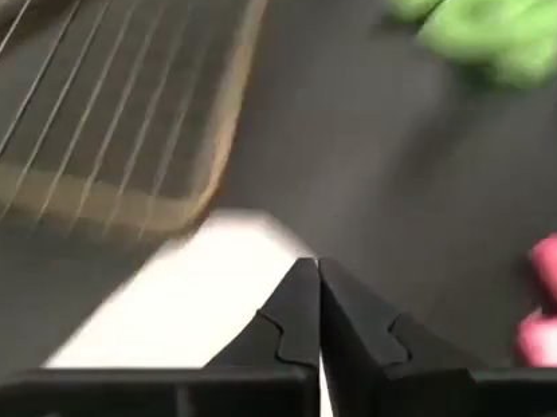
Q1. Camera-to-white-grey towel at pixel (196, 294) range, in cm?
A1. approx. 30.9cm

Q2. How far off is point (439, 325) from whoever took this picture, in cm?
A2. approx. 31.9cm

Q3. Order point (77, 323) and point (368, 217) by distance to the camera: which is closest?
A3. point (77, 323)

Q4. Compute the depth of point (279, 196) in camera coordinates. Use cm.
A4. approx. 34.7cm

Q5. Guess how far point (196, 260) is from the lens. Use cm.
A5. approx. 31.9cm

